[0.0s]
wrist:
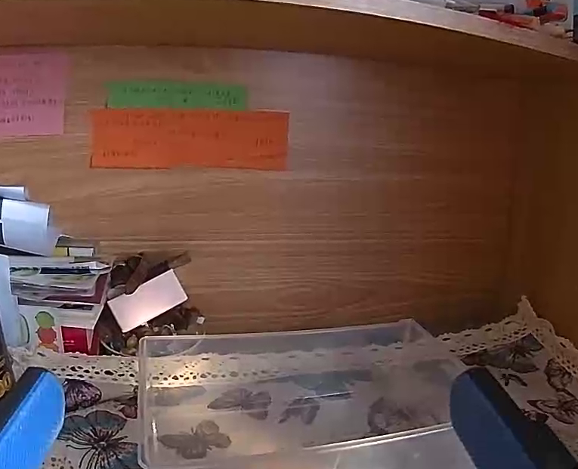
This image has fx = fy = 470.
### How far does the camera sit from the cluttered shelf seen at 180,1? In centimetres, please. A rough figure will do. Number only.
25

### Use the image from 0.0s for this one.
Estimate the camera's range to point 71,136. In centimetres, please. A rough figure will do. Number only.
42

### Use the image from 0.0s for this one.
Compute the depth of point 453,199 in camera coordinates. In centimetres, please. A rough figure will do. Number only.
56

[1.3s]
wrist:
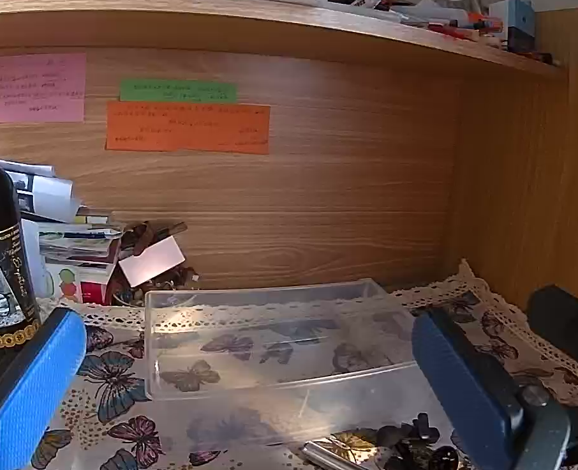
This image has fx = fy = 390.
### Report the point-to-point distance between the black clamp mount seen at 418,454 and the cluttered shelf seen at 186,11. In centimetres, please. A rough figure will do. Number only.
39

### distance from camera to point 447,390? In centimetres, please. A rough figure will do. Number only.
9

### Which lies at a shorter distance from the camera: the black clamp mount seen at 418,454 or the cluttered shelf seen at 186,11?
cluttered shelf

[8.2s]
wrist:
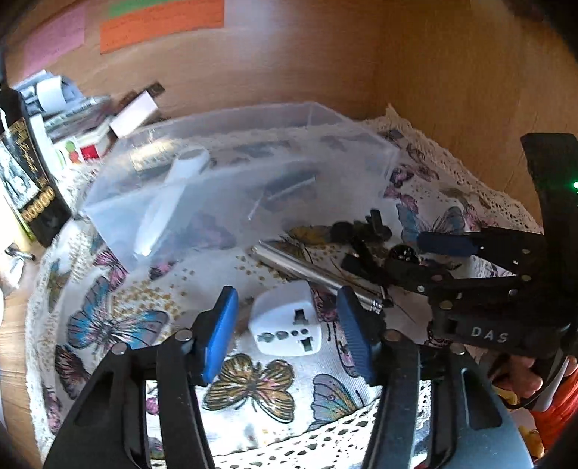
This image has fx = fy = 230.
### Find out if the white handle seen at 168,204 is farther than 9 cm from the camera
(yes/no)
Yes.

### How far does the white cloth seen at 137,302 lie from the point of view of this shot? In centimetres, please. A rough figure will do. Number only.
14

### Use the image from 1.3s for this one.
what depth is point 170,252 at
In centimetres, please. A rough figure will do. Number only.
43

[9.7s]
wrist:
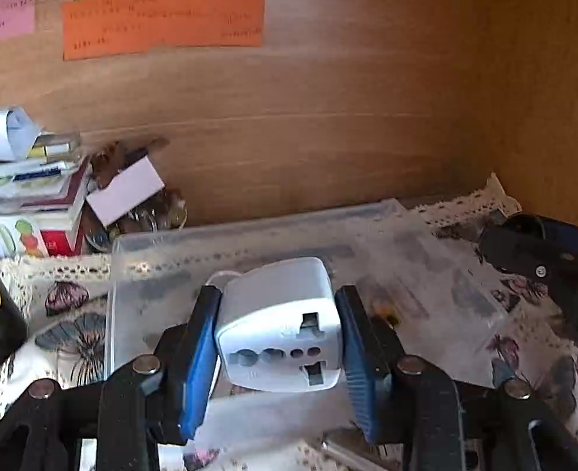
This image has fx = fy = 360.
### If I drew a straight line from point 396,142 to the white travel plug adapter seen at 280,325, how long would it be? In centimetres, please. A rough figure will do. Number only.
41

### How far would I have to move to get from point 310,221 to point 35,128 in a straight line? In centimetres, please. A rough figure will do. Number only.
31

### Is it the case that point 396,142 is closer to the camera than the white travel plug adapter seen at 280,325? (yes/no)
No.

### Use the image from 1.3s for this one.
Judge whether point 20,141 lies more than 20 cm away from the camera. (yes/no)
Yes.

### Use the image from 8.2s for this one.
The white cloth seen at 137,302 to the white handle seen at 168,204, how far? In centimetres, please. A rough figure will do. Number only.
8

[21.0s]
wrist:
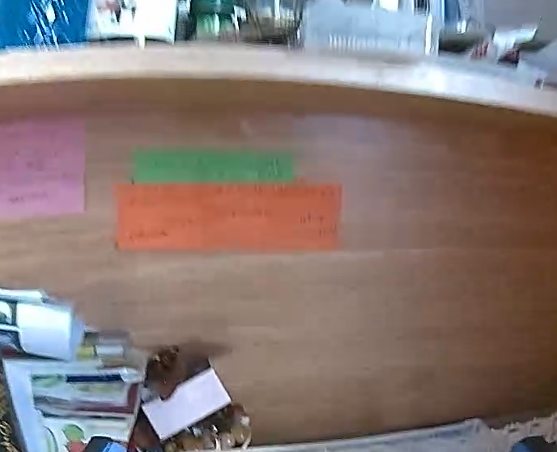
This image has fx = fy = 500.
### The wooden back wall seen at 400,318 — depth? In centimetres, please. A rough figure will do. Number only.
49

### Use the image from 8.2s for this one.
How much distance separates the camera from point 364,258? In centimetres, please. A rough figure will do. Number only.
17

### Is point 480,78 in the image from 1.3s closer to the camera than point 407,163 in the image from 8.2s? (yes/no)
No.

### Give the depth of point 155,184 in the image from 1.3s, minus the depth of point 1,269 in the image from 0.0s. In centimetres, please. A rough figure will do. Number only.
16

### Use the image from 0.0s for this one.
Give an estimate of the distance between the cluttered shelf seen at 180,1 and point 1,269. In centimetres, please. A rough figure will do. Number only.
24

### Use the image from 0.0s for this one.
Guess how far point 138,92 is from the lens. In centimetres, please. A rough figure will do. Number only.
43

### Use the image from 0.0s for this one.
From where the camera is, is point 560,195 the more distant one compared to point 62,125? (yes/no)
Yes.

